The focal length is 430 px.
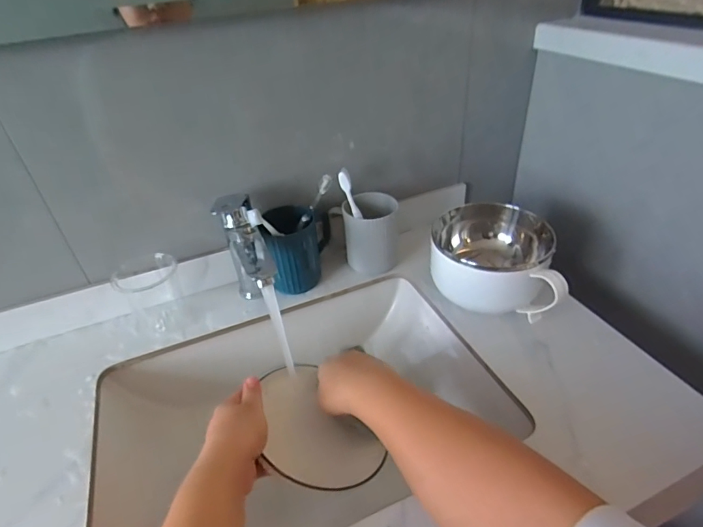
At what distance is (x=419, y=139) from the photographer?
2.312ft

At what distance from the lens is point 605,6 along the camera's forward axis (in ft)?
2.113

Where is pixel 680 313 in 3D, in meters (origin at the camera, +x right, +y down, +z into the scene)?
(0.450, 0.068, 0.588)

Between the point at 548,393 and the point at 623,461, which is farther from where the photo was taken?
the point at 548,393

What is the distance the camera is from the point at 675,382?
487 mm

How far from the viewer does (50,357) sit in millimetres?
571

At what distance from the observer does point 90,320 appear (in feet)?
1.987

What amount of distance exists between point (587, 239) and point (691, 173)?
187mm

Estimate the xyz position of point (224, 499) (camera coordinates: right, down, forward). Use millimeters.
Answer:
(-107, 199, 363)

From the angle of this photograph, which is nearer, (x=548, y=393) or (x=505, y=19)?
(x=548, y=393)

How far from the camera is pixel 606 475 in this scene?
0.418 m

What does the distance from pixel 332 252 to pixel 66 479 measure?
16.94 inches

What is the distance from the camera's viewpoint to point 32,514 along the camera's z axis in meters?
0.410

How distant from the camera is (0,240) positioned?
0.538 meters

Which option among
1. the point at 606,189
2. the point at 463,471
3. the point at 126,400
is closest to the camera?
the point at 463,471

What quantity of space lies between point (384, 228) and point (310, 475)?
0.335 meters

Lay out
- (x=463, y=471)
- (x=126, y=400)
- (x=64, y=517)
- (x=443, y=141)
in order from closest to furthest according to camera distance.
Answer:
(x=463, y=471) < (x=64, y=517) < (x=126, y=400) < (x=443, y=141)

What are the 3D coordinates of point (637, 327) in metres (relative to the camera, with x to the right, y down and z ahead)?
(0.435, 0.098, 0.653)

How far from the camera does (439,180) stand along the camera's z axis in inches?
29.28

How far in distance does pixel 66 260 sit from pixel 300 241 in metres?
0.309

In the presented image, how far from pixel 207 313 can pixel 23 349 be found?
0.247m

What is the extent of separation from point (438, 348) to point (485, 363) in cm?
8.7

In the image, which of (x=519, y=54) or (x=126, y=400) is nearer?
(x=126, y=400)
